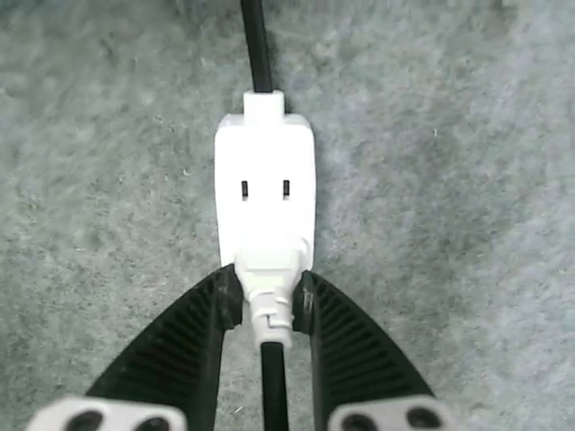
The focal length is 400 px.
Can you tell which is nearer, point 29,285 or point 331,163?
point 331,163

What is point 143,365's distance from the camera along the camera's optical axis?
84 mm

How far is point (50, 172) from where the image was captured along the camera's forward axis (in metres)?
0.133

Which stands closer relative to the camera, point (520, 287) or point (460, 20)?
point (460, 20)

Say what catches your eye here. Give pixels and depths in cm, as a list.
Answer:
- white outlet socket (266, 193): 11.9 cm
- white two-prong plug (268, 274): 12.1 cm

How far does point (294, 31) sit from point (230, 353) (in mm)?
124

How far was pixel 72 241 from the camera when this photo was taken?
5.71 inches

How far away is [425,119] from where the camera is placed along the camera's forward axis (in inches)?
4.91

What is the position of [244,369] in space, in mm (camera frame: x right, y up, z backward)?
(-22, -65, -172)

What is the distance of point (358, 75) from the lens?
0.119m

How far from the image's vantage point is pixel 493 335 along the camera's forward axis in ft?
0.532

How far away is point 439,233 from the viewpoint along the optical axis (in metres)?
0.142

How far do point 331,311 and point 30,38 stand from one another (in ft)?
0.376

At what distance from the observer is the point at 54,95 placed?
0.401 feet

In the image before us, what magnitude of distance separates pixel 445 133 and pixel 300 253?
0.192 feet

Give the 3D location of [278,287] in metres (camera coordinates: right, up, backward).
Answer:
(-0.005, -0.021, -0.119)

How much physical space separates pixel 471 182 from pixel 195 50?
9.5cm

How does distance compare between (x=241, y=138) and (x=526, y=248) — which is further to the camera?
(x=526, y=248)
